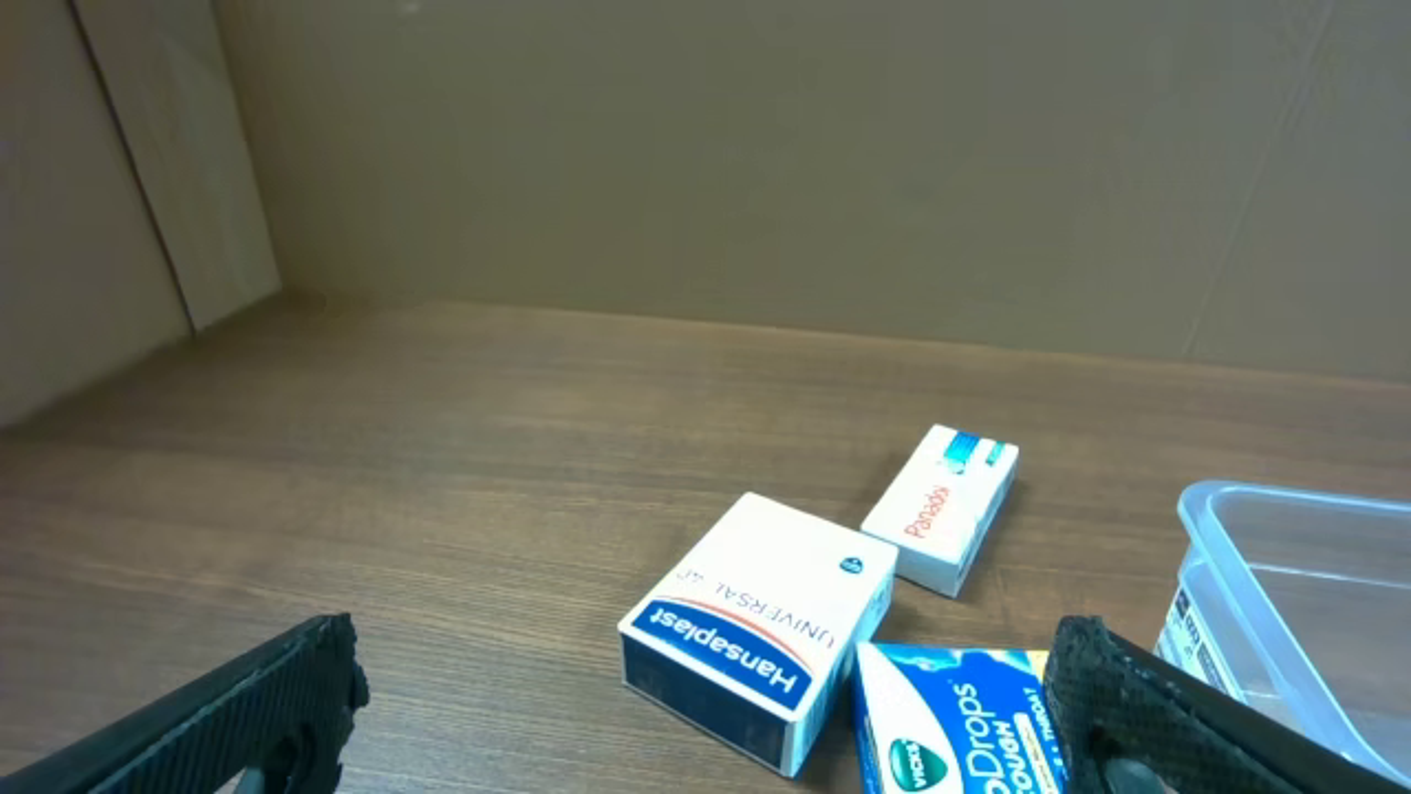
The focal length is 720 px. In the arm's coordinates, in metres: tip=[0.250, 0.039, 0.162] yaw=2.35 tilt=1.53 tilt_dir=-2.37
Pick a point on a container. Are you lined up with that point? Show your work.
Container: at (1306, 550)
Where the gripper would land, going straight down: below the picture
Error right in the picture ≈ 0.226 m
Error up in the picture ≈ 0.136 m
Picture right, in the arm's axes = (cos(yaw), sin(yaw)) = (cos(2.35), sin(2.35)) = (-0.703, 0.711)
Picture up, in the arm's axes = (-sin(yaw), cos(yaw)) = (-0.711, -0.703)
Move = error right × picture right + error up × picture up = 0.226 × (-0.703, 0.711) + 0.136 × (-0.711, -0.703) = (-0.256, 0.065) m
Goal = tip + move = (0.250, 0.039) + (-0.256, 0.065) = (-0.006, 0.104) m
Distance to move = √((-0.256)² + 0.065²) = 0.264 m
Lined up (within 0.02 m)? 0.264 ≥ 0.02, so no
